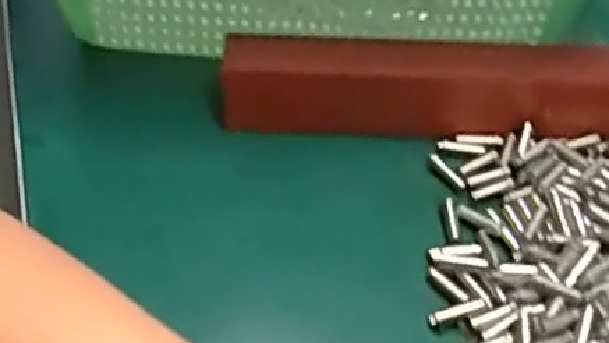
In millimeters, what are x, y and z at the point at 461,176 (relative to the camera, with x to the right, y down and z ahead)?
(70, 2, 364)

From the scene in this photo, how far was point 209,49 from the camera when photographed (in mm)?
379

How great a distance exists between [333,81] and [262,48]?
0.118 ft

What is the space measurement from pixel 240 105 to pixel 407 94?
7.6 cm

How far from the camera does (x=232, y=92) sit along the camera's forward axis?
0.36 m

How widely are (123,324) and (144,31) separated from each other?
17.2cm

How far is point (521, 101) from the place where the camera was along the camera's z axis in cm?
37.1

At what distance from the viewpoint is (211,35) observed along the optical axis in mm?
370

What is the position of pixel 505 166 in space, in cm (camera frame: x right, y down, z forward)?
(9.0, -0.3, 36.8)

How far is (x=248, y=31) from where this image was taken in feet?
1.21

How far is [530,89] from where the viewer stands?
0.37 meters

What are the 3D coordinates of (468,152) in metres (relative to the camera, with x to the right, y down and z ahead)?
(0.075, -0.009, 0.372)

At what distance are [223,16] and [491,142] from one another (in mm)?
136

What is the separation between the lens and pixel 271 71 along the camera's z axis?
1.156ft

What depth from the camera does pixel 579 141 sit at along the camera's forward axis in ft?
1.23

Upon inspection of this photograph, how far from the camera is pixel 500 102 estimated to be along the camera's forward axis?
0.37m
